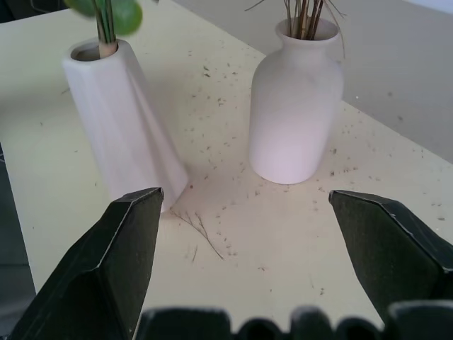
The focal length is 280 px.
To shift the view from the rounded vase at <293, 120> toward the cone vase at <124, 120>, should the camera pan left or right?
left
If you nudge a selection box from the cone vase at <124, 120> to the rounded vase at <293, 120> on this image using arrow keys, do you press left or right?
right
